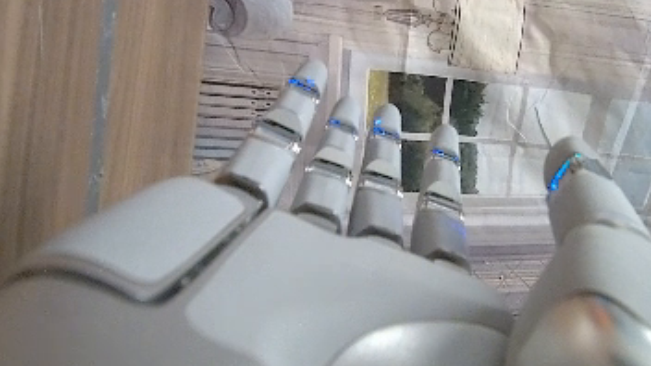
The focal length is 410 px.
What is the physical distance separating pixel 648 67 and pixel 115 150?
69.3cm

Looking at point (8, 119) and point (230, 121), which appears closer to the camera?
point (8, 119)

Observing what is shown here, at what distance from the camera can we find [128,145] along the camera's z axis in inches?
13.83

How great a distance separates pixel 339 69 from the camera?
1.883 feet

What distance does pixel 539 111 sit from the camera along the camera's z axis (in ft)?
1.961

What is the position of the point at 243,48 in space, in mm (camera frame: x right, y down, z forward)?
(-104, -166, 560)

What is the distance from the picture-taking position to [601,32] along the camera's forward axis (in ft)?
1.770

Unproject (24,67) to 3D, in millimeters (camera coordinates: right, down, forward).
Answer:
(-136, -51, 216)

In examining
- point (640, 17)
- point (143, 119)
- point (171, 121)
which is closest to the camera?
point (143, 119)

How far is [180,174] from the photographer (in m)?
0.506

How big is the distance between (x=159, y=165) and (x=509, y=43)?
1.585ft

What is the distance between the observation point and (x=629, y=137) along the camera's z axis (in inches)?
23.11

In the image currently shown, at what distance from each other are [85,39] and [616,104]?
67.3 cm

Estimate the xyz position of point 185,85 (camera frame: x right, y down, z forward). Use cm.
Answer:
(-14.7, -10.0, 47.6)

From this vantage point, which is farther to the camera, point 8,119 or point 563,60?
point 563,60

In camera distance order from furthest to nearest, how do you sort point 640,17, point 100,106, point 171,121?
point 640,17 > point 171,121 > point 100,106

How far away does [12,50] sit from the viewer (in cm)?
20.6

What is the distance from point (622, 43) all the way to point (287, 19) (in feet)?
1.627

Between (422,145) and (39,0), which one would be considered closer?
(39,0)

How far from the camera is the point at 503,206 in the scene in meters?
0.640

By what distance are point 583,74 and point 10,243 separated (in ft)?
2.189

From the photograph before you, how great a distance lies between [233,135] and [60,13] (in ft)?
1.136

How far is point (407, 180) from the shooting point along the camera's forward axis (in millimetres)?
611
